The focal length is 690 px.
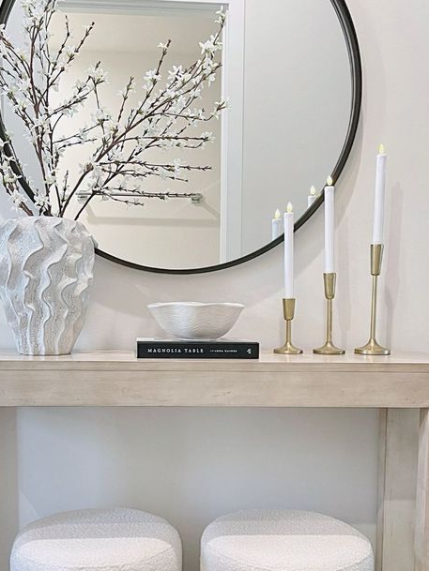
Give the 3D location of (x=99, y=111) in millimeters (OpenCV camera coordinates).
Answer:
(-270, -407, 1663)

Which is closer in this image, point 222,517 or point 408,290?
point 222,517

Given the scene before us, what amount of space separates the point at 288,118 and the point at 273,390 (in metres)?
0.76

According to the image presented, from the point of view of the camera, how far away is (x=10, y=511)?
170cm

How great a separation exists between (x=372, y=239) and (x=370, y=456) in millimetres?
569

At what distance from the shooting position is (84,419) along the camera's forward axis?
5.69ft

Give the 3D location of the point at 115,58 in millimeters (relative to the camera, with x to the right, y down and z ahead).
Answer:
(-243, -553, 1748)

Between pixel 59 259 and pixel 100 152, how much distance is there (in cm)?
29

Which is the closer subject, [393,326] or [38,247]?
[38,247]

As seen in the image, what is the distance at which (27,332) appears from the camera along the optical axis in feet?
4.76

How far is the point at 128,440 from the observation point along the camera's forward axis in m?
1.74

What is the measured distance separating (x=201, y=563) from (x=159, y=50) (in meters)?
1.21

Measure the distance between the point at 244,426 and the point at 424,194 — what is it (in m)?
0.76

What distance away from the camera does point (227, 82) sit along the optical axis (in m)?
1.78

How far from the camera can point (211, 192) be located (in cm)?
177

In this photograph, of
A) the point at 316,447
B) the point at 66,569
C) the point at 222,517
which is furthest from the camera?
the point at 316,447

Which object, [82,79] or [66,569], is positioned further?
[82,79]

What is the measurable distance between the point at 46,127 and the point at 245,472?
0.97 metres

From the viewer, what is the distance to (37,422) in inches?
67.8

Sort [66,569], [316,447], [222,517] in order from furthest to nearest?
[316,447]
[222,517]
[66,569]

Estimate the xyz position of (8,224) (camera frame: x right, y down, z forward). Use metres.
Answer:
(-0.43, -0.13, 1.44)

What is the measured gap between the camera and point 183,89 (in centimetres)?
174

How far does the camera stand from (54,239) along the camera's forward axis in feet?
4.70
